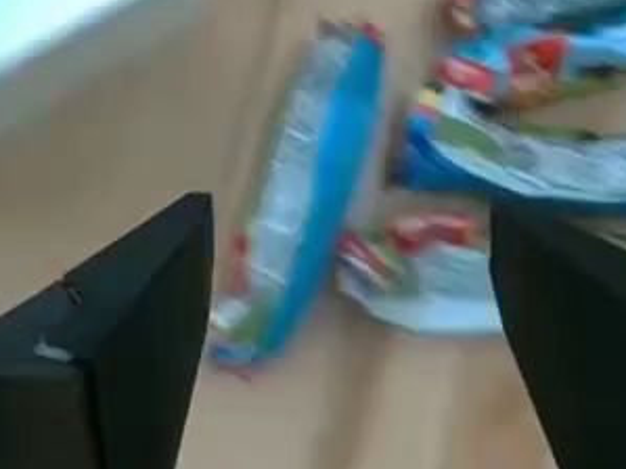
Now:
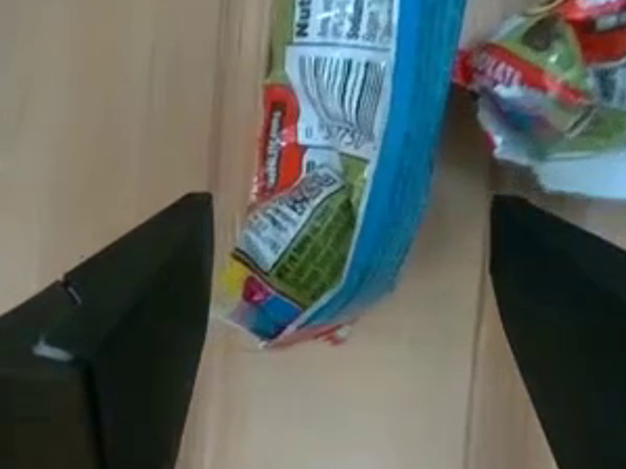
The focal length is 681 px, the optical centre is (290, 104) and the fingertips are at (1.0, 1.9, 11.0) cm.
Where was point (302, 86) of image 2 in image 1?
[258, 239]
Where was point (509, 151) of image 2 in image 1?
[353, 292]
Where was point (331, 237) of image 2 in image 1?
[259, 320]
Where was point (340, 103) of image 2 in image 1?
[273, 252]
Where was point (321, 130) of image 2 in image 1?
[264, 264]
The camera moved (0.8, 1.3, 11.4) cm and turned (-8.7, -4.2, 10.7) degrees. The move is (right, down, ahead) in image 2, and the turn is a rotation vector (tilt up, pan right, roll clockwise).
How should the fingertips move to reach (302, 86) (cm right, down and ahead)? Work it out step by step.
Match in image 1: (258, 239)
Lens distortion: small
With the camera's turn undone = (258, 239) rotated by (8.7, 4.2, -10.7) degrees = (324, 133)
Shift in y = 133 − 86 = 47 px
Pixels from centre = 133 − 104 = 29 px
Depth = (focal length × move down − pixels from centre × move ahead) / shift = (681 × 1.3 − 29 × 11.4) / 47 = (885.3 − 330.6) / 47 = 554.7 / 47 = 11.8 cm
Right of the camera = (x − centre x) × depth / focal length = (302 − 290) × 11.8 / 681 = 0.2 cm
Down from the camera = (y − centre y) × depth / focal length = (86 − 104) × 11.8 / 681 = -0.3 cm
Offset = (right, down, depth) − fingertips = (0.2, -0.3, 11.8) − (1.0, 1.9, 11.0) = (-0.8, -2.2, 0.8) cm
Between the fingers? no
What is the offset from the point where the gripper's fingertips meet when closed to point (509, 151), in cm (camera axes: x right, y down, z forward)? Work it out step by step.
Match in image 1: (353, 292)
Lens distortion: small
With the camera's turn undone = (353, 292) rotated by (8.7, 4.2, -10.7) degrees = (425, 167)
Shift in x = 425 − 509 = -84 px
Pixels from centre = 425 − 290 = 135 px
Depth = (focal length × move right − pixels from centre × move ahead) / shift = (681 × 0.8 − 135 × 11.4) / (-84) = (544.8 − 1539) / (-84) = -994.2 / (-84) = 11.8 cm
Right of the camera = (x − centre x) × depth / focal length = (509 − 290) × 11.8 / 681 = 3.8 cm
Down from the camera = (y − centre y) × depth / focal length = (151 − 104) × 11.8 / 681 = 0.8 cm
Offset = (right, down, depth) − fingertips = (3.8, 0.8, 11.8) − (1.0, 1.9, 11.0) = (2.8, -1.1, 0.8) cm
Between the fingers? maybe
